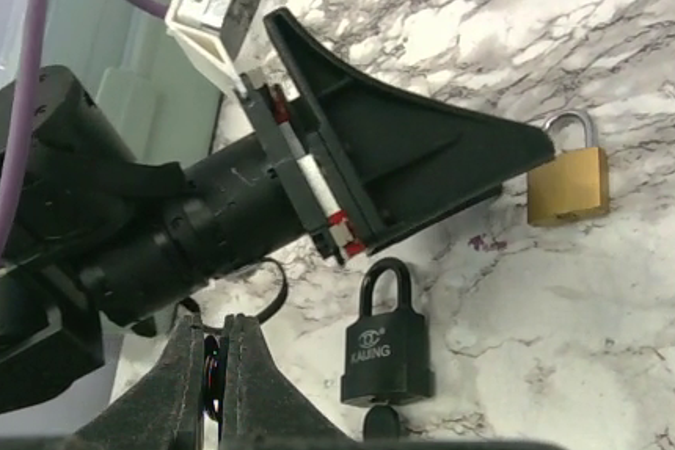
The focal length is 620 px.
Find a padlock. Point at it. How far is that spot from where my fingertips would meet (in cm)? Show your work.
Where the fingertips would meet: at (227, 332), depth ≈ 14.9 cm
Padlock: at (388, 366), depth ≈ 33.6 cm
Forward = object depth - fingertip depth = 33.6 - 14.9 = 18.7 cm
Right of the fingertips ≈ 8.1 cm
Down from the fingertips ≈ 4.3 cm
Straight-line distance = sqrt(forward^2 + right^2 + down^2) = sqrt(18.7^2 + 8.1^2 + 4.3^2) = 20.8 cm
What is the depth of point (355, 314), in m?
0.410
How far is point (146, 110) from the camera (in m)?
0.605
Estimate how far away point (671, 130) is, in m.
0.264
